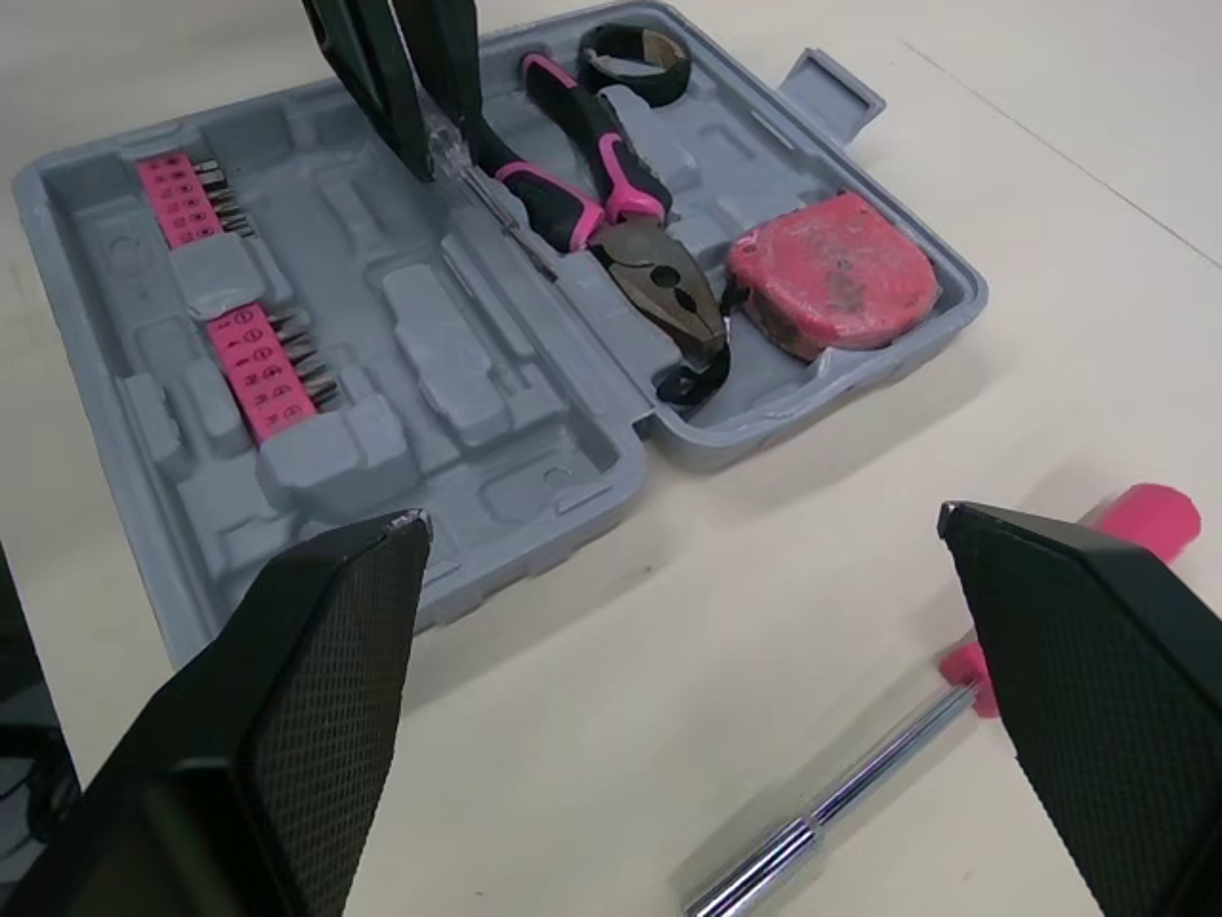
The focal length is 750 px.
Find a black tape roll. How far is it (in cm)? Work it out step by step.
Location: (613, 42)
Edges: (581, 49), (690, 76)
Size in the image = √((690 − 581)² + (76 − 49)²) = 112 px
Actual size ≈ 4.4 cm
Distance = focal length × actual size ÷ size in the image = 750 × 4.4 ÷ 112 = 29.5 cm
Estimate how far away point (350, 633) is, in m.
0.073
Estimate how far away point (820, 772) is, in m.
0.173
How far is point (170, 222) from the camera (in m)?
0.234
